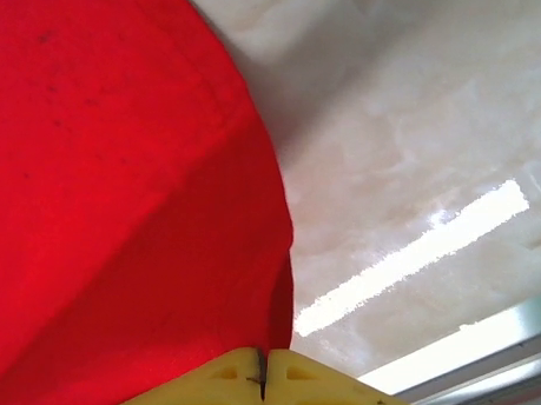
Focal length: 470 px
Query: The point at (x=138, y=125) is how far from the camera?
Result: 18.6 centimetres
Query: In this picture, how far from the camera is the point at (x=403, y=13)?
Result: 14.1 centimetres
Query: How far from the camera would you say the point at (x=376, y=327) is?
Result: 18.9 centimetres
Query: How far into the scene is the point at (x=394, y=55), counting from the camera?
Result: 14.6 centimetres
